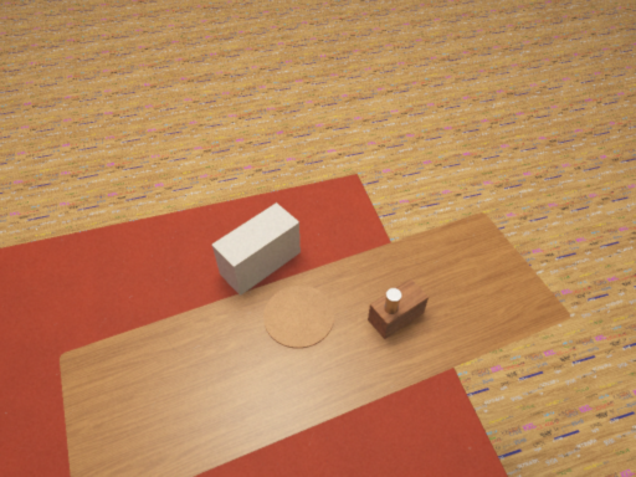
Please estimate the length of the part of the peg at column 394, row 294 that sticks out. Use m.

0.03 m

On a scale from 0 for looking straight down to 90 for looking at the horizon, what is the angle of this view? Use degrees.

39 degrees

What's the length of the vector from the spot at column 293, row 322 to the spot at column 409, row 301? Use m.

0.17 m

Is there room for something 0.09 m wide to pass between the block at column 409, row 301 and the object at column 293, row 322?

no

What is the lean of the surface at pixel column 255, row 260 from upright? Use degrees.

1 degree

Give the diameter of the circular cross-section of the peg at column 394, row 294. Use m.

0.02 m

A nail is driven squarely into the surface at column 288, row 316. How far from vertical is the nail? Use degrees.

0 degrees

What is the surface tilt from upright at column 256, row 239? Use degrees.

90 degrees

